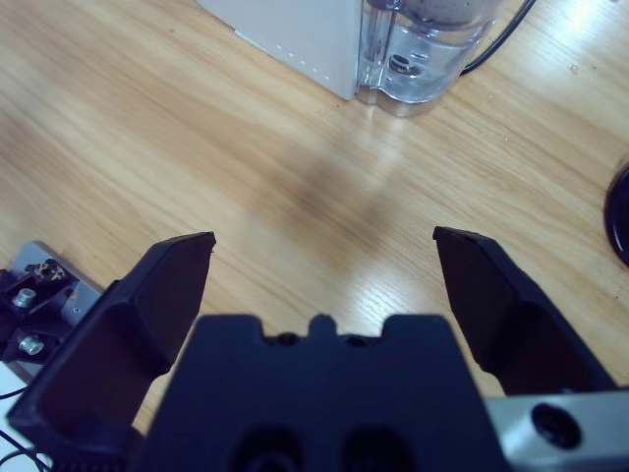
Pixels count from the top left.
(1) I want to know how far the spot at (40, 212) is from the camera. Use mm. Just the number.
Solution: 283
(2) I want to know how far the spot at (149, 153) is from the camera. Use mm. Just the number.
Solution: 274
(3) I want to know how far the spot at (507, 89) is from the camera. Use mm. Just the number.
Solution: 248
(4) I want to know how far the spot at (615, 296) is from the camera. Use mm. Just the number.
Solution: 240
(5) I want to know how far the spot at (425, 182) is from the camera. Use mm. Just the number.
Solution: 254
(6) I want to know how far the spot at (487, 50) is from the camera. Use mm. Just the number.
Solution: 245
